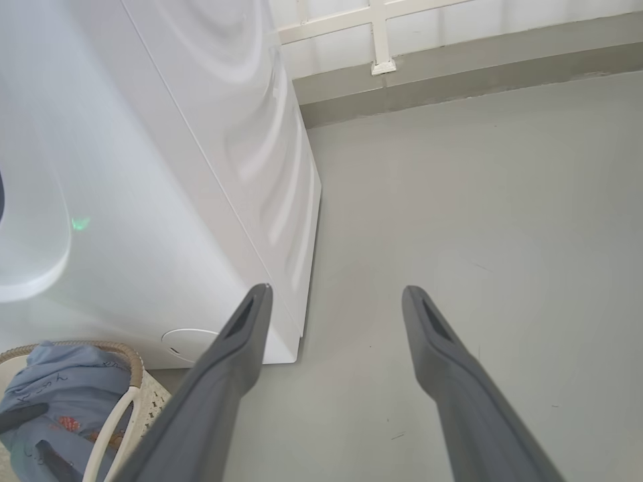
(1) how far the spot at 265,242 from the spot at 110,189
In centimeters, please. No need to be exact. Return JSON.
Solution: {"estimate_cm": 16}
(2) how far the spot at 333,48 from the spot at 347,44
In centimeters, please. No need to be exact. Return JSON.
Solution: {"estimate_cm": 4}
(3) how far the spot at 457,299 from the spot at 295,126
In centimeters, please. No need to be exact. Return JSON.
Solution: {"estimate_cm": 38}
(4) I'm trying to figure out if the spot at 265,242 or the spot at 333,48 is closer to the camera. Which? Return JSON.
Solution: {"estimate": "spot at 265,242"}
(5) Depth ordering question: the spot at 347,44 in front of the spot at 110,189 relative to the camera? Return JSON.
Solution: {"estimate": false}
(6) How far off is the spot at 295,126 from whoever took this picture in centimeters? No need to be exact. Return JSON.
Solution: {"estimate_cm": 56}
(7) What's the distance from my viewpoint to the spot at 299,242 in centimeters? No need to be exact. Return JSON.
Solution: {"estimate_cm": 50}
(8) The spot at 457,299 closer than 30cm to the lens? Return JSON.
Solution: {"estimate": false}
